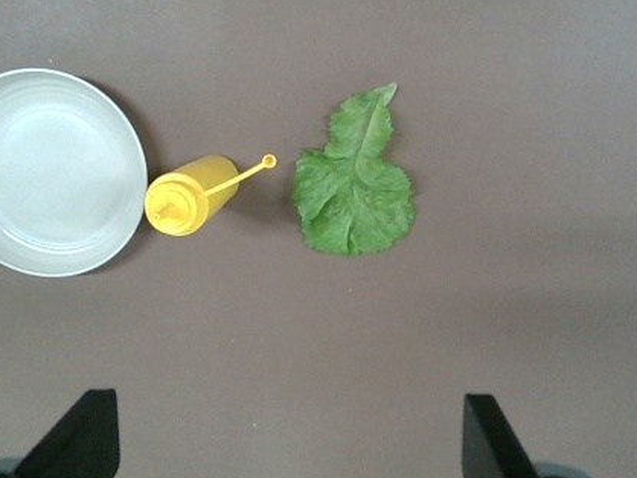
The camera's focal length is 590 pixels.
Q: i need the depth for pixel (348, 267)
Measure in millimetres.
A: 589 mm
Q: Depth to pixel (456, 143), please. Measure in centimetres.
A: 55.3 cm
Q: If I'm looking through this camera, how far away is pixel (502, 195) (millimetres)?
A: 563 mm
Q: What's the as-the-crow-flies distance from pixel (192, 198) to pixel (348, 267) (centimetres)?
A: 21.2 cm
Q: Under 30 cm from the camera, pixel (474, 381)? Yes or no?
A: no
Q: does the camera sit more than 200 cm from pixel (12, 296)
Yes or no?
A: no
